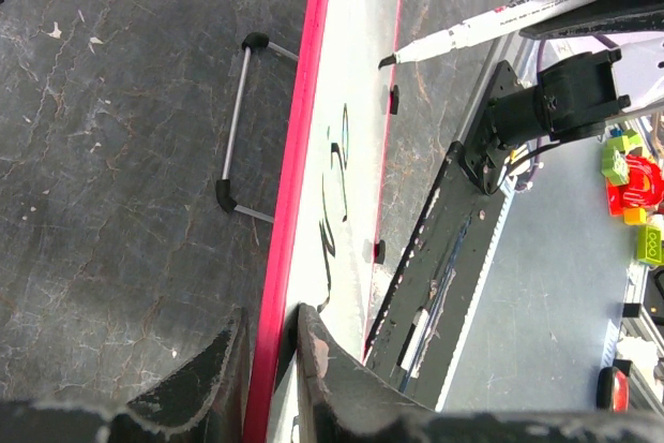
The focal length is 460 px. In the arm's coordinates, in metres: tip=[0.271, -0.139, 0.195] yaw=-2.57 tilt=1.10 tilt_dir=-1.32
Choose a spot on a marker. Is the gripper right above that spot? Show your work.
Marker: pixel (476, 26)
Where the gripper would land: (119, 317)
Offset right in the image ≈ 0.073 m
Offset up in the image ≈ 0.109 m
Image right, in the arm's axes = (cos(yaw), sin(yaw)) = (cos(-2.57), sin(-2.57)) = (-0.841, -0.541)
Image up, in the arm's axes = (-sin(yaw), cos(yaw)) = (0.541, -0.841)
Move = offset right × image right + offset up × image up = 0.073 × (-0.841, -0.541) + 0.109 × (0.541, -0.841) = (-0.002, -0.131) m
Goal = tip + move = (0.271, -0.139) + (-0.002, -0.131) = (0.269, -0.270) m
Distance to move = √((-0.002)² + (-0.131)²) = 0.131 m
Lined up (within 0.02 m)? 0.131 ≥ 0.02, so no
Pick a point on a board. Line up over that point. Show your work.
Board: pixel (318, 254)
Where the gripper would land: (119, 317)
Offset right in the image ≈ 0.020 m
Offset up in the image ≈ 0.022 m
Image right, in the arm's axes = (cos(yaw), sin(yaw)) = (cos(-2.57), sin(-2.57)) = (-0.841, -0.541)
Image up, in the arm's axes = (-sin(yaw), cos(yaw)) = (0.541, -0.841)
Move = offset right × image right + offset up × image up = 0.020 × (-0.841, -0.541) + 0.022 × (0.541, -0.841) = (-0.005, -0.029) m
Goal = tip + move = (0.271, -0.139) + (-0.005, -0.029) = (0.266, -0.168) m
Distance to move = √((-0.005)² + (-0.029)²) = 0.029 m
Lined up before moving (within 0.02 m)? 0.029 ≥ 0.02, so no
